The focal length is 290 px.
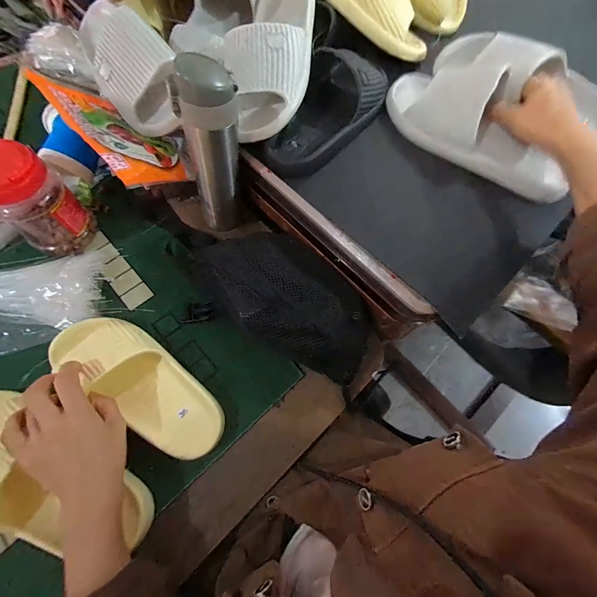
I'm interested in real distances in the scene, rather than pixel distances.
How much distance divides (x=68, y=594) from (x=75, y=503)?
2.69 inches

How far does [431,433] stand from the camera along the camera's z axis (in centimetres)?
99.2

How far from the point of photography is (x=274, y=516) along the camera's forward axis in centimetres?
34.0

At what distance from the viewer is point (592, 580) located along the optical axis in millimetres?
148

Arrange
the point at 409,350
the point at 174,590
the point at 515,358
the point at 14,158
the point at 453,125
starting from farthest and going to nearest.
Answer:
the point at 409,350
the point at 515,358
the point at 453,125
the point at 14,158
the point at 174,590

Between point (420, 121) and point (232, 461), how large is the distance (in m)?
0.539

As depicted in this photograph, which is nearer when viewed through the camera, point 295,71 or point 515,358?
point 295,71

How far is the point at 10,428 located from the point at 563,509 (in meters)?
0.461

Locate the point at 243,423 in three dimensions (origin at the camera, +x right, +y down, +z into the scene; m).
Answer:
(-0.071, 0.163, 0.376)

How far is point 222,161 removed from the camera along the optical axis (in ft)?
1.261

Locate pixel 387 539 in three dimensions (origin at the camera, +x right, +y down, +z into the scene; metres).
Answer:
(0.068, 0.184, 0.221)

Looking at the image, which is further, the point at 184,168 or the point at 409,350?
the point at 409,350

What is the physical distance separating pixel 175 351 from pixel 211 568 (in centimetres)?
25.0

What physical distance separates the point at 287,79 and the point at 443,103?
0.233m

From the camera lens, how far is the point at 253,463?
364mm

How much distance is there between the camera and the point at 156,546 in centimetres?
30.5

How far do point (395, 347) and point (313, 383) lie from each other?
814 mm

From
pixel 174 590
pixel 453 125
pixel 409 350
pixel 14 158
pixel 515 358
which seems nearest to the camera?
pixel 174 590

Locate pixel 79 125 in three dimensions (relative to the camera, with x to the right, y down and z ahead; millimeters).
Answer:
(-260, -206, 344)

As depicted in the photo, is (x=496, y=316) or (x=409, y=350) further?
(x=409, y=350)

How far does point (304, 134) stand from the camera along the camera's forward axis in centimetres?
40.9

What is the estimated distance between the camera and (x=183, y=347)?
16.04 inches

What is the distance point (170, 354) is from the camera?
38.4 cm
